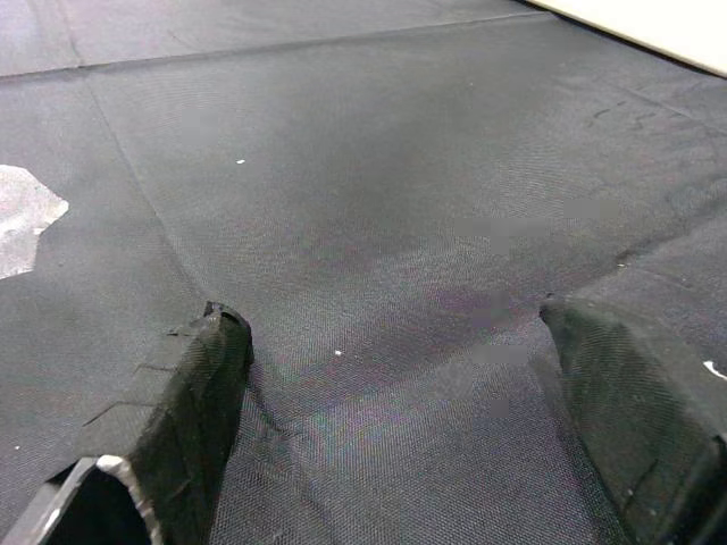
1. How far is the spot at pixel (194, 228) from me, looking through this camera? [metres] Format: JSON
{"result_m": 0.147}
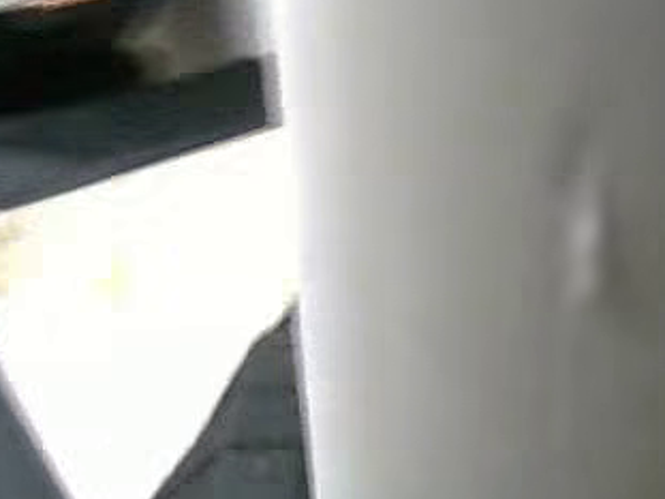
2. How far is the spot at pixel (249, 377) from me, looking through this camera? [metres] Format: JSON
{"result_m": 0.076}
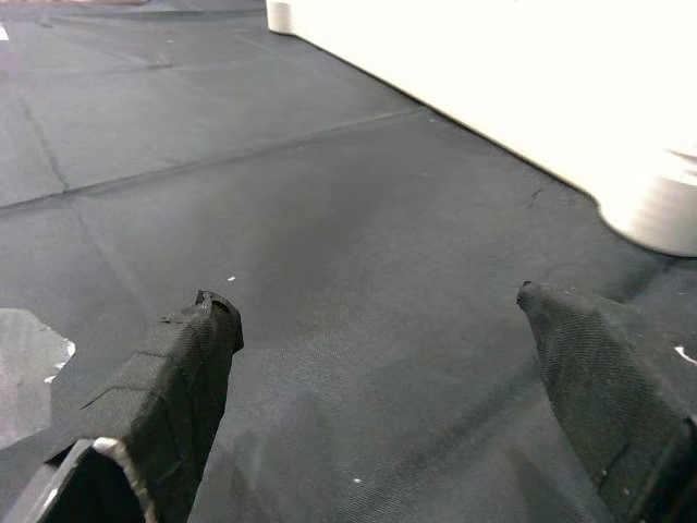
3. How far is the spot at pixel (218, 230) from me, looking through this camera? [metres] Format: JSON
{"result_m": 0.215}
